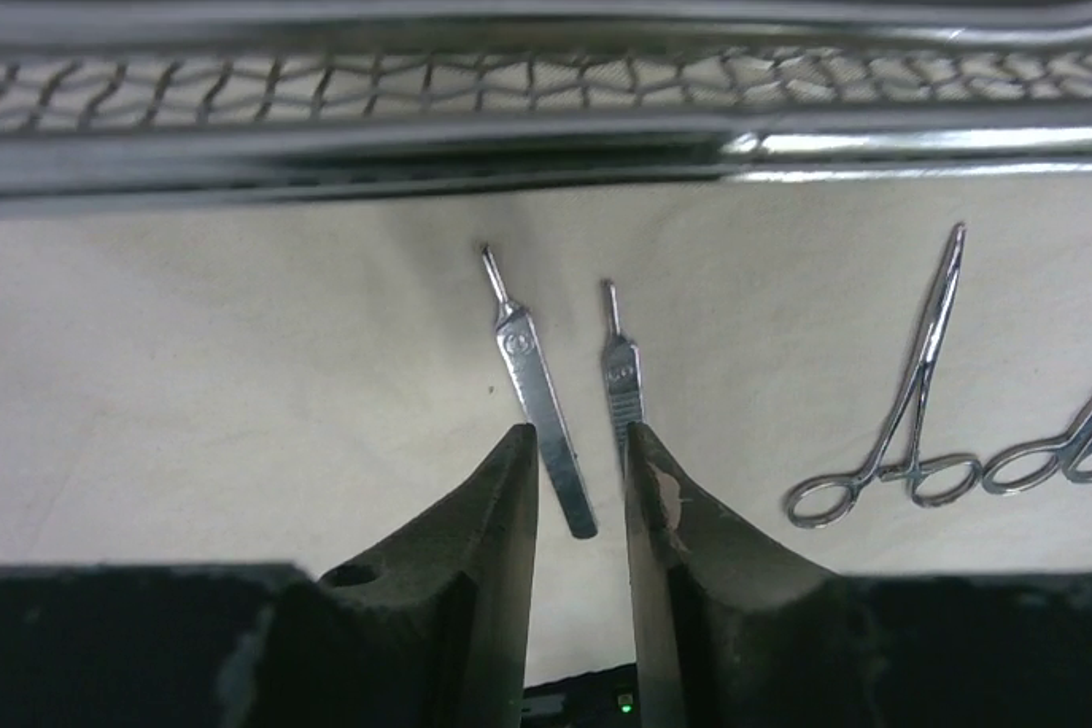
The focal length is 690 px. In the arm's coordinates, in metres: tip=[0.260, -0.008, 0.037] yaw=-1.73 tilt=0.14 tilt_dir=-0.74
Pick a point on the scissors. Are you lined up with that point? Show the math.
Scissors: pixel (911, 471)
Where the gripper would land: (570, 351)
Offset right in the picture: about 0.110 m
Offset up in the picture: about -0.065 m
Picture right, in the arm's axes = (cos(yaw), sin(yaw)) = (cos(-1.73), sin(-1.73)) = (-0.159, -0.987)
Picture up, in the arm's axes = (-sin(yaw), cos(yaw)) = (0.987, -0.159)
Move = offset right * picture right + offset up * picture up = 0.110 * (-0.159, -0.987) + (-0.065) * (0.987, -0.159) = (-0.082, -0.098) m
Goal = tip + move = (0.260, -0.008) + (-0.082, -0.098) = (0.178, -0.106) m
Distance to move = sqrt((-0.082)^2 + (-0.098)^2) = 0.128 m
Lined up (within 0.02 m)? 0.128 >= 0.02, so no
